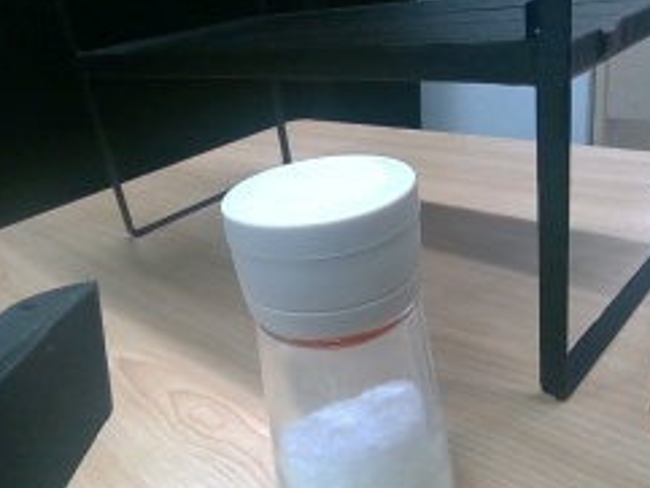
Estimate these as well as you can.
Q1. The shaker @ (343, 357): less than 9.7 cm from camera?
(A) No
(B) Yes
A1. A

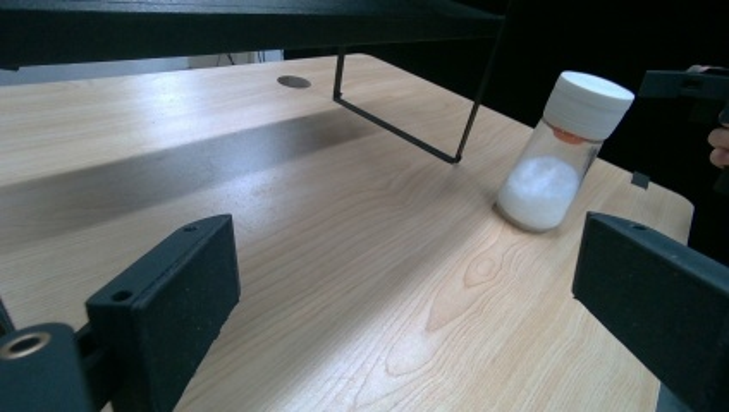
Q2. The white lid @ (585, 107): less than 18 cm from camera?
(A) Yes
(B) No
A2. B

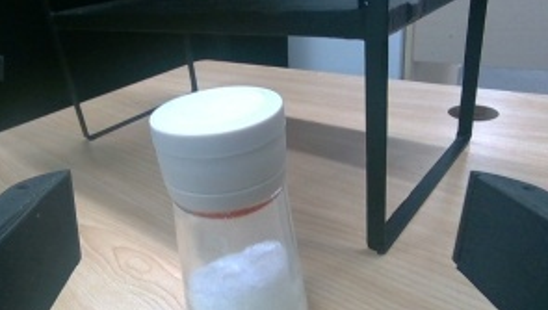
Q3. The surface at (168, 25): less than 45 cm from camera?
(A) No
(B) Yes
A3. B

